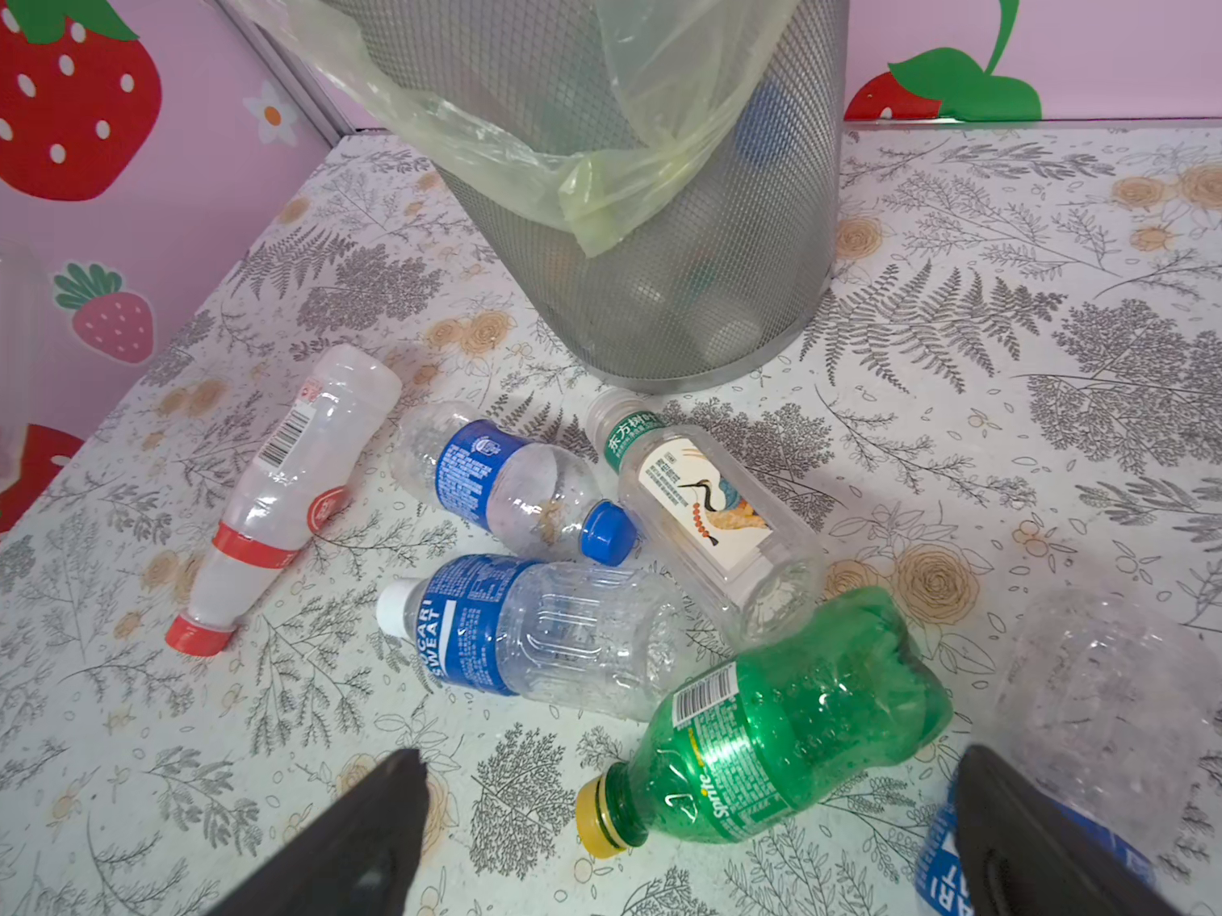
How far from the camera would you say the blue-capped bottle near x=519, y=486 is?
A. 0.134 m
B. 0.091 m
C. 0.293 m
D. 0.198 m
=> C
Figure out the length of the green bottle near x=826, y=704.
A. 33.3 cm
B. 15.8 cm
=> B
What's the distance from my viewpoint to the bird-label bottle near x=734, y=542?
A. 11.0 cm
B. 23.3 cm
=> B
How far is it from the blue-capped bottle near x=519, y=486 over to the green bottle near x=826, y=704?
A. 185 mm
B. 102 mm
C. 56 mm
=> A
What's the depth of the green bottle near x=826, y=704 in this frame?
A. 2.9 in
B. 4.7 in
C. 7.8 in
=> C
